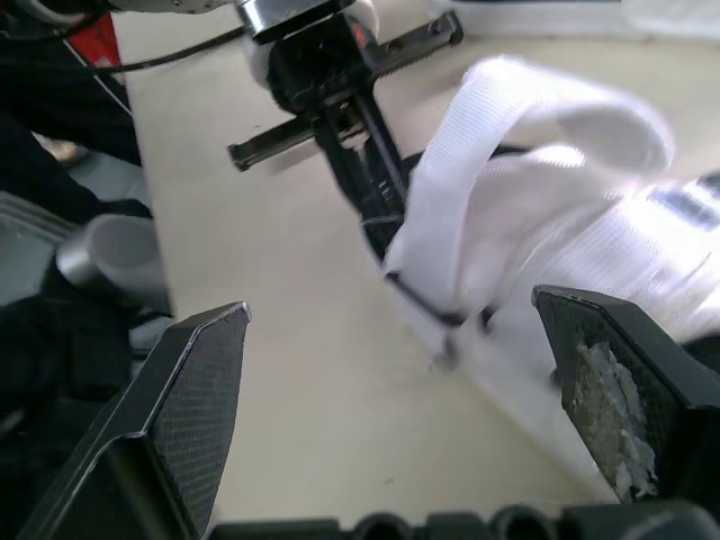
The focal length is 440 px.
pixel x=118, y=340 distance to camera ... 34.9 centimetres
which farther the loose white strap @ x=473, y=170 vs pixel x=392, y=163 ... Pixel x=392, y=163
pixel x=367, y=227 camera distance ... 18.4 centimetres
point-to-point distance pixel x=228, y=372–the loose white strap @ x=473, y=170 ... 8.0 centimetres
